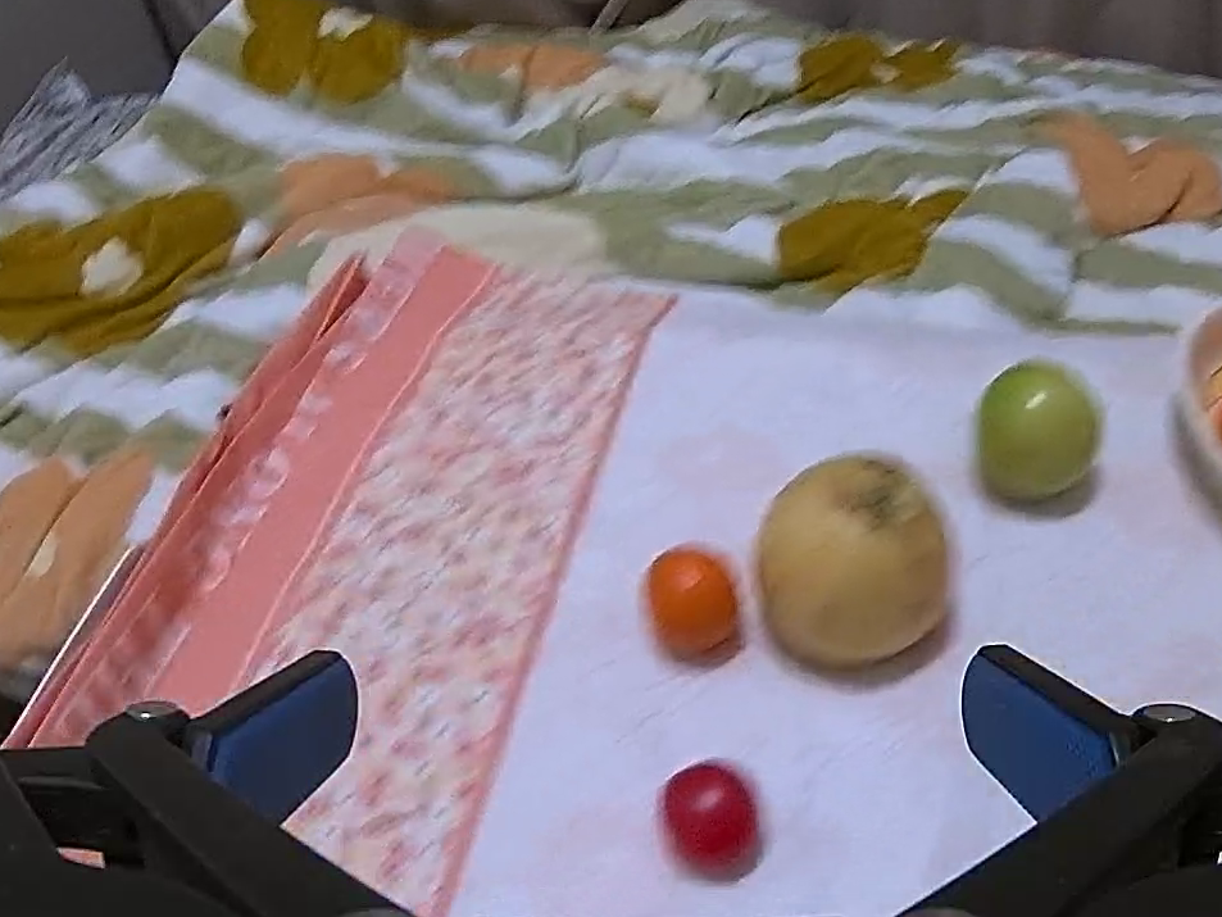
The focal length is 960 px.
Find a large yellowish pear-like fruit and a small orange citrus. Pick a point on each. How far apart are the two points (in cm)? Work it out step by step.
Large yellowish pear-like fruit: at (854, 562), depth ~ 30.2 cm
Small orange citrus: at (693, 598), depth ~ 32.6 cm
Offset in the image plane ~ 5.3 cm
Depth offset = 32.6 - 30.2 = 2.4 cm
Total distance = sqrt(offset in the image plane**2 + depth offset**2) = sqrt(5.3**2 + 2.4**2) = 5.8 cm
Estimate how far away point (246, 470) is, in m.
0.426
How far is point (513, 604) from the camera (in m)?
0.366
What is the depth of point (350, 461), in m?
0.437
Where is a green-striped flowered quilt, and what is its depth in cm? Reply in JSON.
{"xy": [530, 166], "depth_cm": 103.3}
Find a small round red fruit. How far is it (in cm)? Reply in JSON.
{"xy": [711, 815], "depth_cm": 26.9}
